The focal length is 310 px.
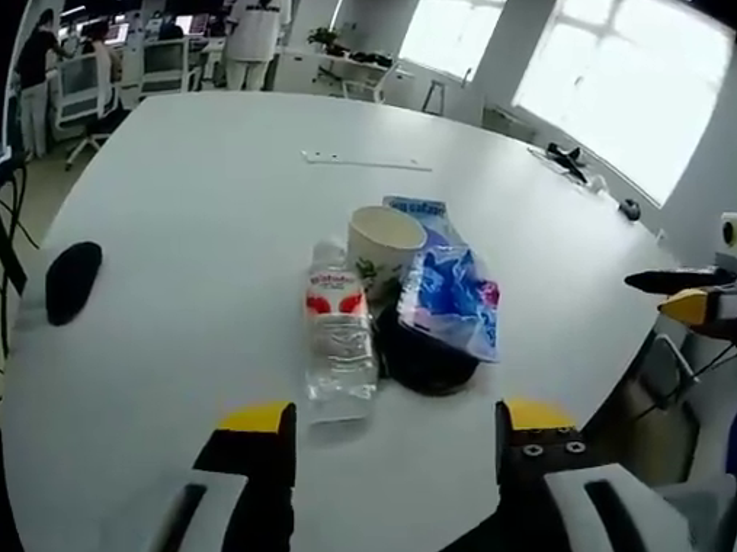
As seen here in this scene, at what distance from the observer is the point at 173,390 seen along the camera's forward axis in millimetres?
196

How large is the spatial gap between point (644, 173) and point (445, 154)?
2.117 m

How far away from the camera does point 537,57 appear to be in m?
2.058

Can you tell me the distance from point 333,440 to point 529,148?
5.584 feet

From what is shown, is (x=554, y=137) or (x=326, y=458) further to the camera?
(x=554, y=137)

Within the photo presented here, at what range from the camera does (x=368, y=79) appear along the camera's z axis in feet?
10.015

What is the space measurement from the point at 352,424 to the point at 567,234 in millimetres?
676

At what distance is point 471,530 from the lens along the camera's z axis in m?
0.165

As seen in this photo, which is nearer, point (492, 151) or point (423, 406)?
point (423, 406)

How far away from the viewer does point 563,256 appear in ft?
1.737

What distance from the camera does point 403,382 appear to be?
25.5cm

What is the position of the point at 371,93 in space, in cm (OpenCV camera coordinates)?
(-0.7, -180.3, 266.7)

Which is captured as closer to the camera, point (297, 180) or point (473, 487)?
point (473, 487)

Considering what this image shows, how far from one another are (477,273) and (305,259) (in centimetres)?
19.7

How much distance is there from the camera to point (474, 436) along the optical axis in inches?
9.03

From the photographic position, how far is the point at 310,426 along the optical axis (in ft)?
0.689

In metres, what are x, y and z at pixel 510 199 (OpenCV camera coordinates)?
(0.340, -0.184, 0.666)

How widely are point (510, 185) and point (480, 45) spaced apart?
3159mm

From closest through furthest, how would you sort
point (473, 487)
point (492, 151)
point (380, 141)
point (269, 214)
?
1. point (473, 487)
2. point (269, 214)
3. point (380, 141)
4. point (492, 151)

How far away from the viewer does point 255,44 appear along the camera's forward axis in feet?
6.160

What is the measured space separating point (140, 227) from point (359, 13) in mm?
6337

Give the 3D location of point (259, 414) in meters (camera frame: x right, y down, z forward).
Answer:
(-0.040, 0.049, 0.097)

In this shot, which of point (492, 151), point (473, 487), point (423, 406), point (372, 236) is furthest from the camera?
point (492, 151)
